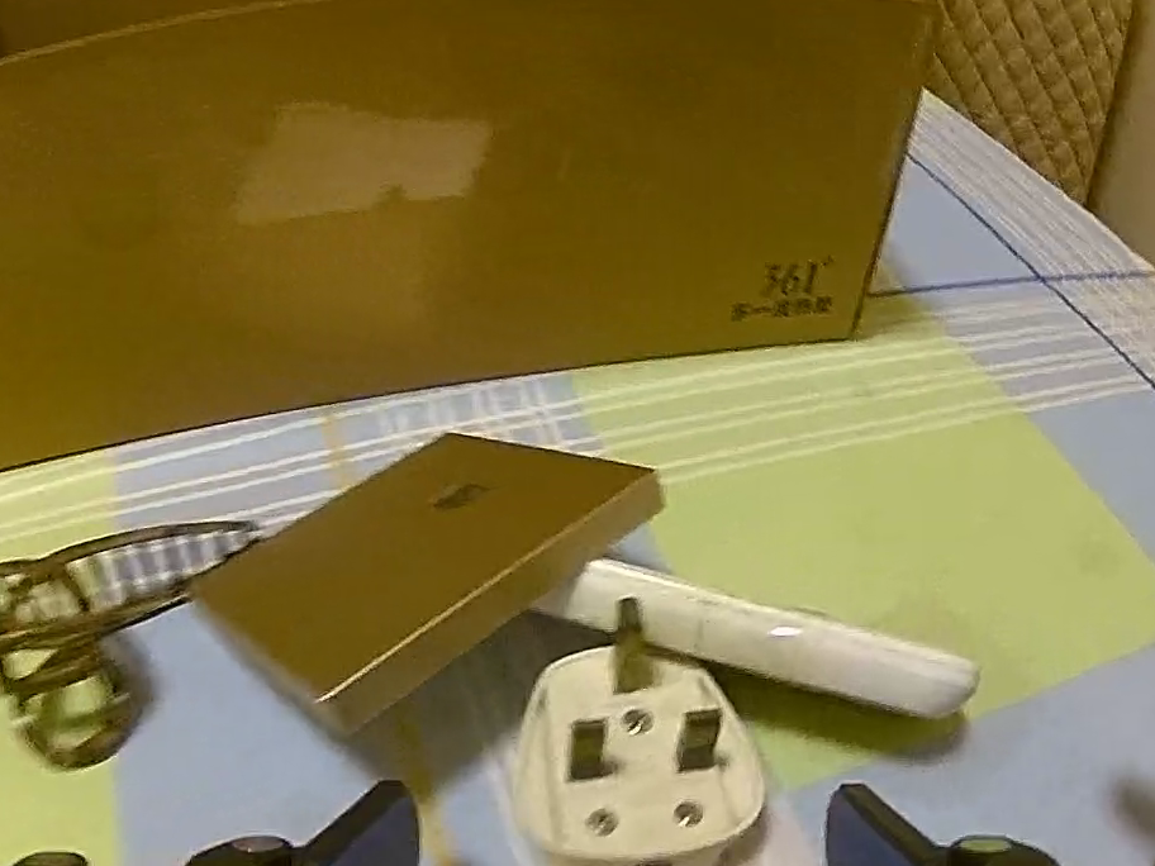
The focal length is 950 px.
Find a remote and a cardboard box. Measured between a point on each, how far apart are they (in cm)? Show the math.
Remote: at (797, 647), depth ≈ 19.1 cm
Cardboard box: at (164, 167), depth ≈ 19.7 cm
Gap in the image plane ≈ 18.7 cm
Depth gap = 19.7 - 19.1 = 0.6 cm
Straight-line distance = √(gap in the image plane² + depth gap²) = √(18.7² + 0.6²) = 18.7 cm
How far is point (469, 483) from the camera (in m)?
0.223
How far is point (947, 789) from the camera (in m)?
0.207
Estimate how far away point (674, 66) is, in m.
0.219
